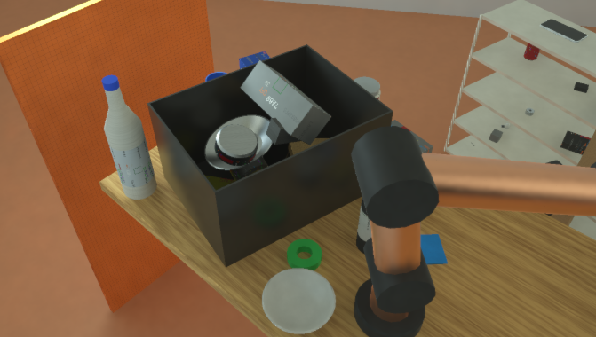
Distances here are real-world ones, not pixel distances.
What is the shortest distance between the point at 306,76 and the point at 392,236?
625mm

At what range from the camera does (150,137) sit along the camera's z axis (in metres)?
1.713

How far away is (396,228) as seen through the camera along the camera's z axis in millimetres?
758

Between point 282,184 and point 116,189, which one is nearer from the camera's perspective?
point 282,184

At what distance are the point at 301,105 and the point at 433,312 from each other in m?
0.460

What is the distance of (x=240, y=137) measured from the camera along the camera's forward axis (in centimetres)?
105.8

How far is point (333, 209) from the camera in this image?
3.823 ft

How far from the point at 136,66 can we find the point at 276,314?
0.897m

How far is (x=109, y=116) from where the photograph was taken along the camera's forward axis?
41.14 inches

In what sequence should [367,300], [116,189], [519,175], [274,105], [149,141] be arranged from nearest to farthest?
[519,175] < [367,300] < [274,105] < [116,189] < [149,141]

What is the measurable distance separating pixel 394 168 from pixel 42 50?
100.6cm

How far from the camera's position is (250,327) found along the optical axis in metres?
1.986

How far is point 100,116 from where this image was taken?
1519mm

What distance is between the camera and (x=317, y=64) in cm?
123.1

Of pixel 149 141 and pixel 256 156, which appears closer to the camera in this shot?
pixel 256 156

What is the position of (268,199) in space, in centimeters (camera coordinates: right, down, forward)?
(-5.6, 5.8, 100.6)

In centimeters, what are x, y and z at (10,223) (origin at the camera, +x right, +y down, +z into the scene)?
(-127.7, 24.6, 231.9)
